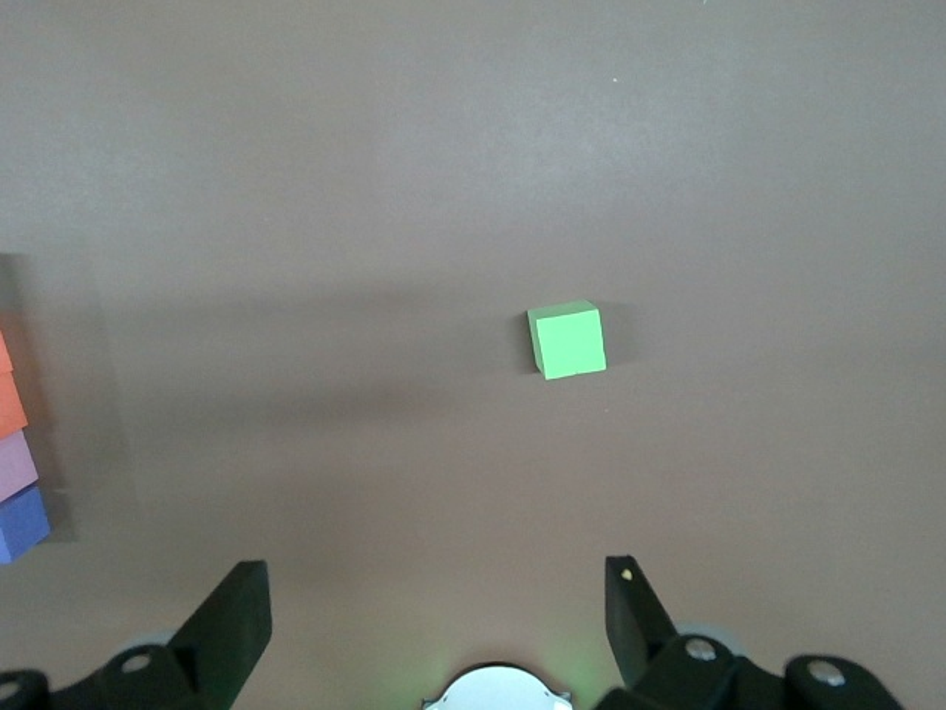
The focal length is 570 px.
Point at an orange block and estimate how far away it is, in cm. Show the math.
Position in the image: (11, 407)
Edges: (13, 382), (13, 432)
Size in pixels = 432 - 382 = 50 px
Real size: about 5.2 cm
Distance from the camera = focal length * real size / size in pixels = 570 * 5.2 / 50 = 59.3 cm
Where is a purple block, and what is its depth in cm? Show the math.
Position in the image: (18, 469)
Edges: (18, 431), (18, 491)
Size in pixels = 491 - 431 = 60 px
Real size: about 6.4 cm
Distance from the camera = focal length * real size / size in pixels = 570 * 6.4 / 60 = 60.8 cm
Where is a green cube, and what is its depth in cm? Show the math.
Position in the image: (566, 329)
Edges: (561, 305), (574, 375)
Size in pixels = sqrt((574 - 561)^2 + (375 - 305)^2) = 71 px
Real size: about 6.8 cm
Distance from the camera = focal length * real size / size in pixels = 570 * 6.8 / 71 = 54.6 cm
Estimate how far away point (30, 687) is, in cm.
9.6
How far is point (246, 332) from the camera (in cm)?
58.8
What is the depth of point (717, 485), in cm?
63.6
